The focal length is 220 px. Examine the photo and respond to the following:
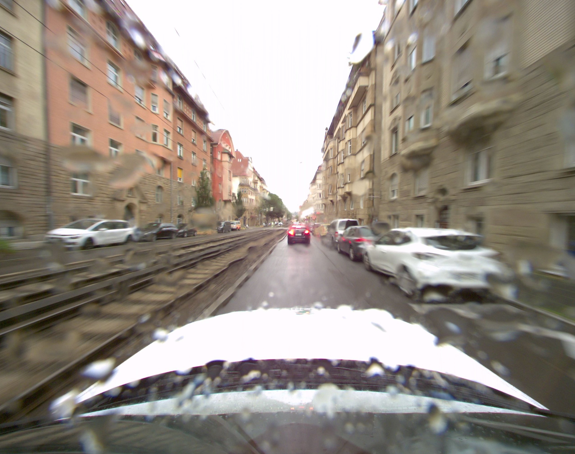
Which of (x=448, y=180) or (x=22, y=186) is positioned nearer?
(x=448, y=180)

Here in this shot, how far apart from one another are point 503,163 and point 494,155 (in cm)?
49

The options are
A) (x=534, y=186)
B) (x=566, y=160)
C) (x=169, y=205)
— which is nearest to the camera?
(x=566, y=160)

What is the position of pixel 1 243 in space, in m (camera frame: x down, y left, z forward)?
(0.69, 11.98, 9.54)

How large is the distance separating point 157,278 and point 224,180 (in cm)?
4464

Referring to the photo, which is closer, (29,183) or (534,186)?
(534,186)

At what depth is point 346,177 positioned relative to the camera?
26.5 m

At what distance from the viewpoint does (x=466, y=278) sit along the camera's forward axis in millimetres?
4020

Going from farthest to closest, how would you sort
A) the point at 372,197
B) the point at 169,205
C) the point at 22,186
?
the point at 169,205, the point at 372,197, the point at 22,186

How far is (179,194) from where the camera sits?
31582mm

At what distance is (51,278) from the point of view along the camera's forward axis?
625 centimetres

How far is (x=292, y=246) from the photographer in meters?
14.9

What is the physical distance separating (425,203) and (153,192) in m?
26.2

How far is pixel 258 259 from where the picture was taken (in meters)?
9.42

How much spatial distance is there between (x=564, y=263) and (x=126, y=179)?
27928 millimetres

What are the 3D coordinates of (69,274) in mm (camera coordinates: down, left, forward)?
(1399, 6504, 6757)

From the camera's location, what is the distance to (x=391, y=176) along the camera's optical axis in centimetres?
1611

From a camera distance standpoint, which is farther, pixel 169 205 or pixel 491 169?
pixel 169 205

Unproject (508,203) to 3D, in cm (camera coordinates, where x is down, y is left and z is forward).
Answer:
(-75, -721, 699)

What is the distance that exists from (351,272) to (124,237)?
14590mm

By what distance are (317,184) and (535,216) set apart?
216 ft

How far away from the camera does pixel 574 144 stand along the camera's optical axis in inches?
214

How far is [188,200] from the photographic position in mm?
32935
